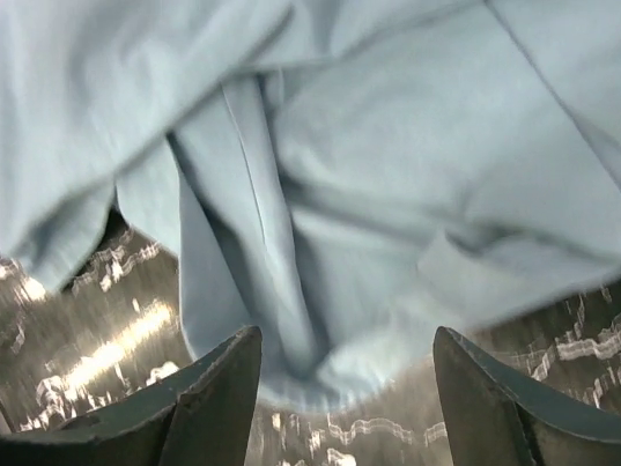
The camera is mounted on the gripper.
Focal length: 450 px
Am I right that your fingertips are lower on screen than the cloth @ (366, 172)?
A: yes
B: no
A: yes
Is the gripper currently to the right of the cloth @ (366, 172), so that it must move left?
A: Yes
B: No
B: No
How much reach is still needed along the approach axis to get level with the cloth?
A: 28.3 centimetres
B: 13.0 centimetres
B: 13.0 centimetres
